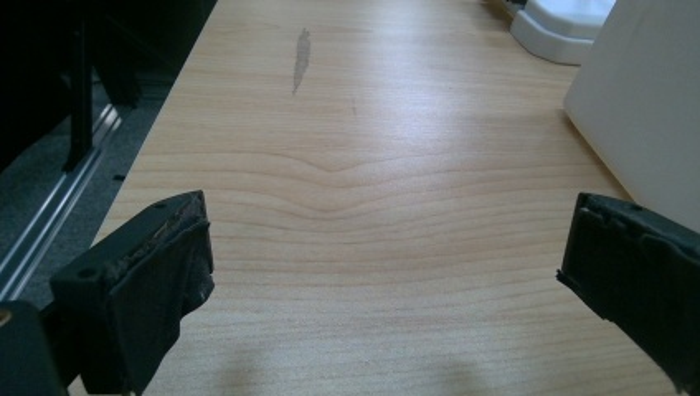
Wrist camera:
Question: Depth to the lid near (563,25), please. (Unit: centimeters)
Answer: 25.3 cm

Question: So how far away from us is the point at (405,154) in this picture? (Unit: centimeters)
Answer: 17.9 cm

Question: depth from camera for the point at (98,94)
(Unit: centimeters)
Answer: 110.8 cm

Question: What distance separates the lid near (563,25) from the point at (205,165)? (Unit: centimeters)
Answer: 26.1 cm

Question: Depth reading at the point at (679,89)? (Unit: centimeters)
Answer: 14.8 cm

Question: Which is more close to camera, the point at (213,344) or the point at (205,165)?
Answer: the point at (213,344)

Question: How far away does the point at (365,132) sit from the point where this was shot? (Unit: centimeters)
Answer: 18.8 cm

